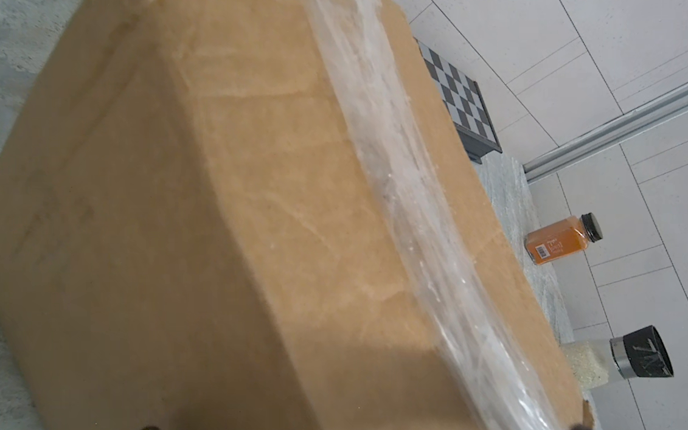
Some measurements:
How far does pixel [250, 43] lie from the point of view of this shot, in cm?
9.2
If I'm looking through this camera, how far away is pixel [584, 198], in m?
0.793
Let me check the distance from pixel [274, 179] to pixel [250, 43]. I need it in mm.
30
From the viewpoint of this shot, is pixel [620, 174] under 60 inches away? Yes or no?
Yes.
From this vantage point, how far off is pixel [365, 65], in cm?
11.7
